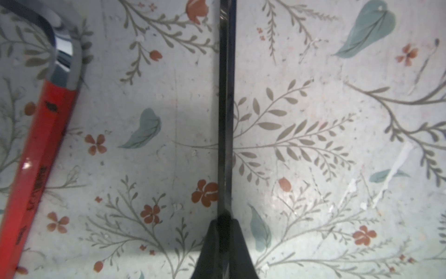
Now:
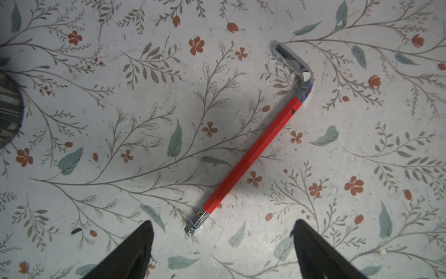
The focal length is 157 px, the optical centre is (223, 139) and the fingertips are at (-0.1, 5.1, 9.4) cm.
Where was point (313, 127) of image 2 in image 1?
[118, 120]
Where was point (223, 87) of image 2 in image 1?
out of view
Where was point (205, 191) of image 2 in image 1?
out of view
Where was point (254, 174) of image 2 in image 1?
[54, 217]
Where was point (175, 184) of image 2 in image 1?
out of view
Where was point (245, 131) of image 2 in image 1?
[13, 156]
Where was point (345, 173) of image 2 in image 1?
[188, 179]
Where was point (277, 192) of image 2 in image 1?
[98, 232]
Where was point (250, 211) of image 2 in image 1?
[70, 267]
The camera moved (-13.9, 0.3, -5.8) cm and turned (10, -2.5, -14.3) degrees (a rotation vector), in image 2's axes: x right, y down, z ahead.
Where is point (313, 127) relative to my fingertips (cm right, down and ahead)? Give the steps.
Match in image 1: (118, 120)
Lens distortion: small
With the camera's turn undone = (118, 120) rotated by (-10, 2.5, 14.3) degrees = (134, 124)
Shift in x = 134 - 313 = -179 px
Pixels from centre = 134 - 223 = -89 px
Depth = (focal length * move right - pixels from centre * move ahead) / shift = (157 * (-13.9) - (-89) * (-5.8)) / (-179) = (-2182.3 - 516.2) / (-179) = -2698.5 / (-179) = 15.1 cm
Right of the camera = (x - centre x) * depth / focal length = (313 - 223) * 15.1 / 157 = 8.7 cm
Down from the camera = (y - centre y) * depth / focal length = (127 - 139) * 15.1 / 157 = -1.2 cm
Offset = (right, down, depth) - fingertips = (8.7, -1.2, 15.1) - (-0.1, 5.1, 9.4) = (8.8, -6.3, 5.7) cm
Between the fingers? no
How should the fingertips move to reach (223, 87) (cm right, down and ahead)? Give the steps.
Match in image 1: out of view, so can't triangulate
Depth by eye ≈ 15.5 cm
Right of the camera ≈ 0.0 cm
Down from the camera ≈ -4.8 cm
Offset = (right, down, depth) - fingertips = (0.0, -4.8, 15.5) - (-0.1, 5.1, 9.4) = (0.1, -9.9, 6.1) cm
Between the fingers? no
